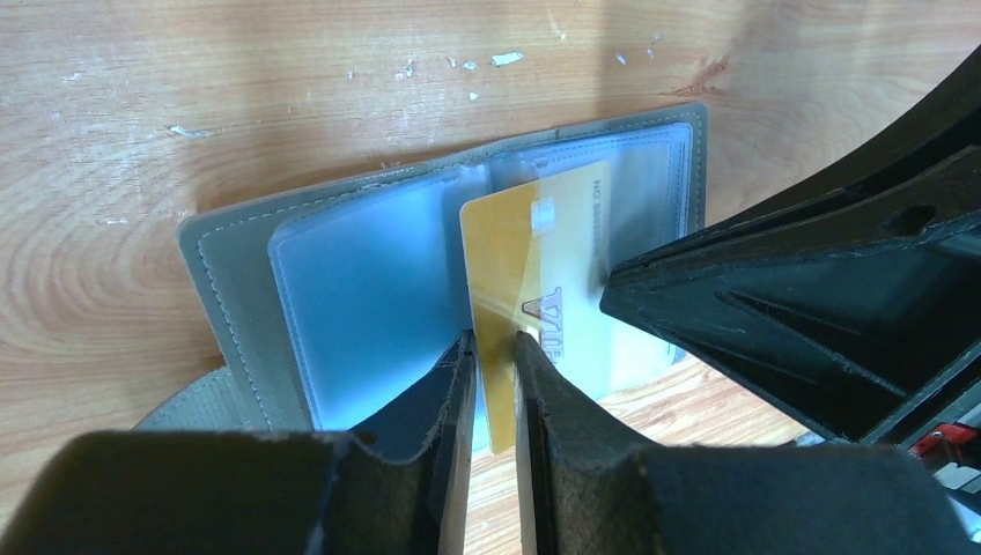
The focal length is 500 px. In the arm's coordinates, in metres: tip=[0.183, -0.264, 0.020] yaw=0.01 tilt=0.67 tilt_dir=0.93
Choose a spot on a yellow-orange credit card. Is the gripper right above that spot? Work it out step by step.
Yellow-orange credit card: pixel (536, 226)
Spot straight below the gripper: (494, 341)
Gap right in the image: about 0.011 m
Gap up in the image: about 0.035 m
Image right, in the arm's axes = (cos(yaw), sin(yaw)) = (cos(0.01), sin(0.01)) = (1.000, 0.010)
Image up, in the arm's axes = (-sin(yaw), cos(yaw)) = (-0.010, 1.000)
Move = gap right * image right + gap up * image up = 0.011 * (1.000, 0.010) + 0.035 * (-0.010, 1.000) = (0.011, 0.035) m
New position = tip + move = (0.183, -0.264) + (0.011, 0.035) = (0.194, -0.229) m
Distance to move = sqrt(0.011^2 + 0.035^2) = 0.037 m
Lined up (within 0.02 m)? 0.037 >= 0.02, so no
